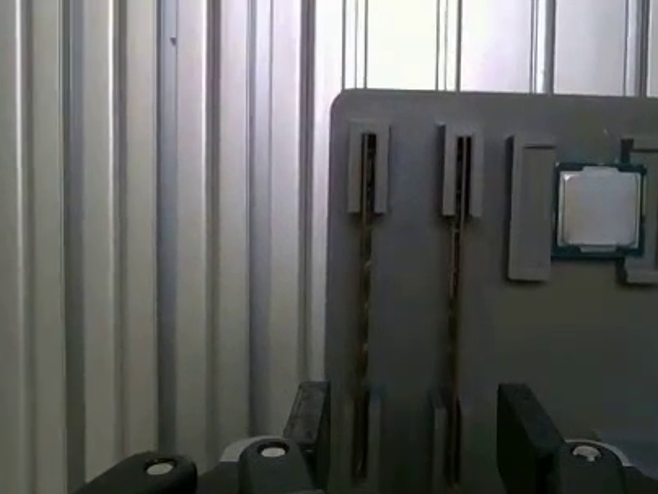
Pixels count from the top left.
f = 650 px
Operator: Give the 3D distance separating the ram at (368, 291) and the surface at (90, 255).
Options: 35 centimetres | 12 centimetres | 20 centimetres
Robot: 12 centimetres
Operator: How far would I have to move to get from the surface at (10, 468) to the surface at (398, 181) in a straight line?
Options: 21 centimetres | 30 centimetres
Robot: 21 centimetres
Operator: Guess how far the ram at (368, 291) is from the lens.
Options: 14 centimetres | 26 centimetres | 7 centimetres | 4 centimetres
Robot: 26 centimetres
